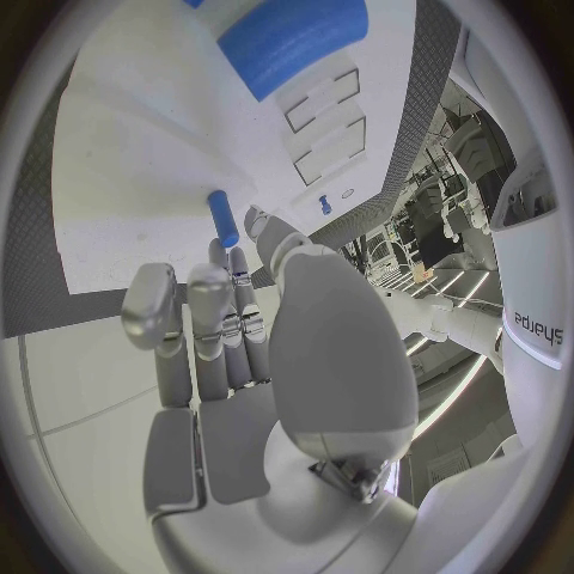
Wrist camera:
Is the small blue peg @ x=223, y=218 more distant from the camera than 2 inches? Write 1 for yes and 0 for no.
1
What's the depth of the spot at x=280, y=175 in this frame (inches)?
Roughly 6 inches.
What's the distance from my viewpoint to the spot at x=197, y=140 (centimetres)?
Its depth is about 8 centimetres.
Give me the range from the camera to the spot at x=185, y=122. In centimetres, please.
About 7 centimetres.
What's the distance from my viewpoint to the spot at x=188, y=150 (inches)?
It's 3 inches away.
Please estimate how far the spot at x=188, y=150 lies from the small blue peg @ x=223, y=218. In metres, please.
I get 0.05 metres.
